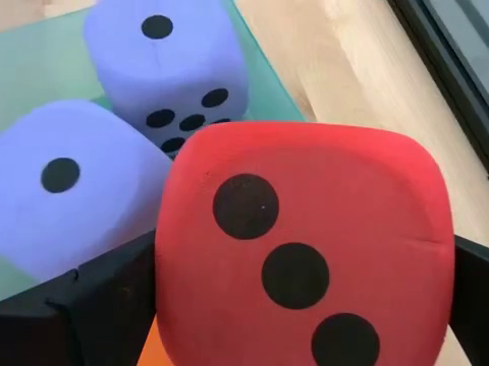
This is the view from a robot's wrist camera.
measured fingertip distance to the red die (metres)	0.028
